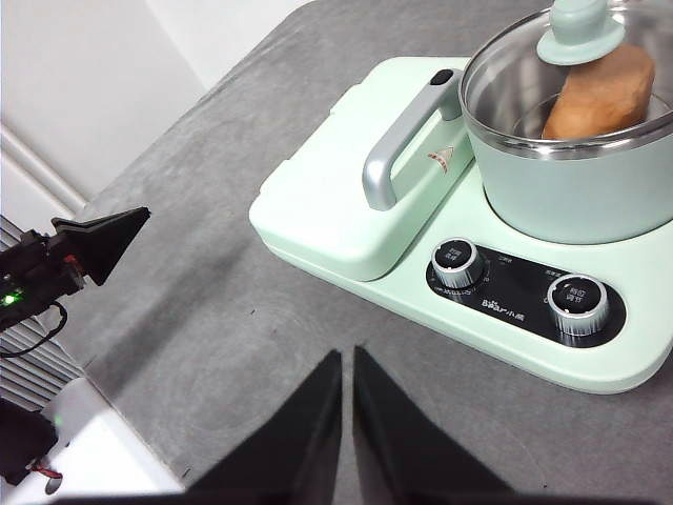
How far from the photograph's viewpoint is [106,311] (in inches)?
23.64

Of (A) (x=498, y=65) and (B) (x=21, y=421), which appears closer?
(A) (x=498, y=65)

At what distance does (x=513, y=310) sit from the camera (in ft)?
1.041

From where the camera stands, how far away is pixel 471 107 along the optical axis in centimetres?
33.5

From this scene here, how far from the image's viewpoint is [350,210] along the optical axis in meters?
0.396

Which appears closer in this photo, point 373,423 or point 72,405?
point 373,423

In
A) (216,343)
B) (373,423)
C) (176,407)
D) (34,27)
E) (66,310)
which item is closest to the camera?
(373,423)

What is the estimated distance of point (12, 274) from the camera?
0.401m

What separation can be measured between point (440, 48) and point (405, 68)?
0.211 meters

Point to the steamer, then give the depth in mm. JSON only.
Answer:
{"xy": [573, 189], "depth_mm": 293}

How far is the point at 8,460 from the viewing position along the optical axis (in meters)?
0.468

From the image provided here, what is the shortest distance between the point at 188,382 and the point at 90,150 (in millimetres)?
1206

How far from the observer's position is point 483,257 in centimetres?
34.7

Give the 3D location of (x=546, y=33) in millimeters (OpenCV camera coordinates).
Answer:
(128, -139, 303)

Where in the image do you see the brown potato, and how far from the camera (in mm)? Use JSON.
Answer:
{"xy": [602, 95], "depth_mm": 298}

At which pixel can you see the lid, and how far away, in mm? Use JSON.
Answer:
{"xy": [573, 35], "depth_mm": 282}

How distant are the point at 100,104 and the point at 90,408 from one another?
3.815 feet

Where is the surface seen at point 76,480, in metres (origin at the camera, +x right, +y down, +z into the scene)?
(-0.256, 0.219, 0.453)

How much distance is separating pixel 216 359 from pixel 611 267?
0.357 m

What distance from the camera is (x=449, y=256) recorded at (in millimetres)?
343
